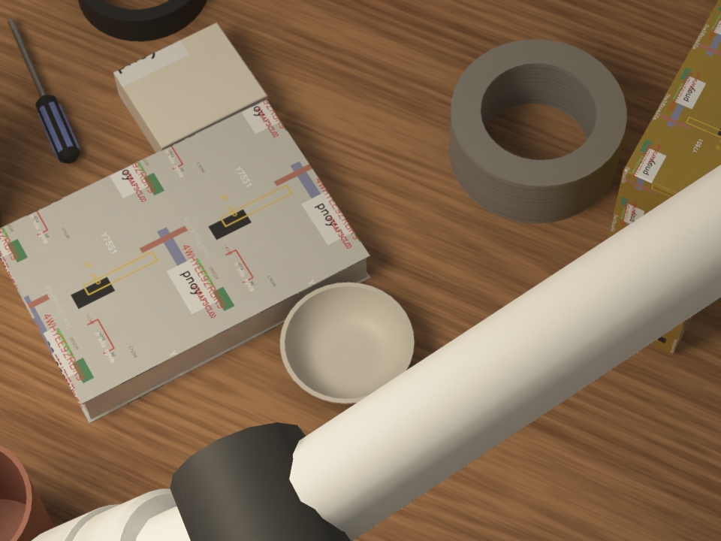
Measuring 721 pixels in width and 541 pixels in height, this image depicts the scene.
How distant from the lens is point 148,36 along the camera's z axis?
1.201 m

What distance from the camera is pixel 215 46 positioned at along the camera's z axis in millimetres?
1167

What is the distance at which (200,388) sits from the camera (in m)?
1.076

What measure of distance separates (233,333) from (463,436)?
390 millimetres

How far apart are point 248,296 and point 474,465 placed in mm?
176

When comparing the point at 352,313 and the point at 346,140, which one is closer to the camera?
the point at 352,313

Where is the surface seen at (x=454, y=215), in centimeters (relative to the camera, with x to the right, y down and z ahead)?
(6.3, -3.7, 113.3)

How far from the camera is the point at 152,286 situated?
1077mm

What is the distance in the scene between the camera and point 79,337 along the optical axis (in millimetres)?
1061

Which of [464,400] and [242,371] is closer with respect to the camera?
[464,400]

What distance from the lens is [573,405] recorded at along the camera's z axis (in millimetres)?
1066

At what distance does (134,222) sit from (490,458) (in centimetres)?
27.5

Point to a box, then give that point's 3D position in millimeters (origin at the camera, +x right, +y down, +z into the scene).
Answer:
(188, 87), at (-117, -124, 1151)

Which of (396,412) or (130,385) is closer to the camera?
(396,412)

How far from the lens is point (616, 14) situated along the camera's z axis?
1209mm

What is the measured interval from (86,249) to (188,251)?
6.6 centimetres

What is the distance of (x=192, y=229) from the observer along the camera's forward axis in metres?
1.096

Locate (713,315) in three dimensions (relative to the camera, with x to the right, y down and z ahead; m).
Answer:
(0.227, 0.029, 1.094)
